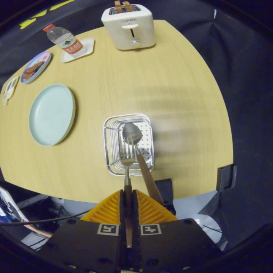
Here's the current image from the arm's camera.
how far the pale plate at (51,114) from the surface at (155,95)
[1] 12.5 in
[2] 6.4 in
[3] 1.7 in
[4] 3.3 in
1
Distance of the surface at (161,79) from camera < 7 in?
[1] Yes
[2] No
2
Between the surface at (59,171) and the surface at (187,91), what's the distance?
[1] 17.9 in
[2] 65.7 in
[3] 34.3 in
1
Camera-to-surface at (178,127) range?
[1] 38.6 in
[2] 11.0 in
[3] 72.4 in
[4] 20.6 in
2
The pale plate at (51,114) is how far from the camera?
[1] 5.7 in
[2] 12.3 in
2
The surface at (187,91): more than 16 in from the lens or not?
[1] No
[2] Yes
1
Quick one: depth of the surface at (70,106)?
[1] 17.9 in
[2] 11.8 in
2
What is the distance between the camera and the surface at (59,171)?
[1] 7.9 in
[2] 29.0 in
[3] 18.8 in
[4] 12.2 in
4
